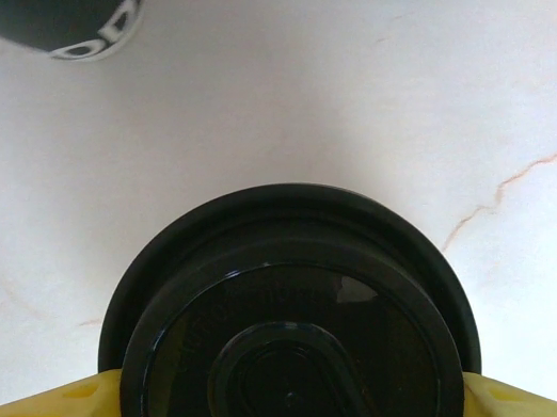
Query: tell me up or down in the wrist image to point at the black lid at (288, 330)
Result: Up
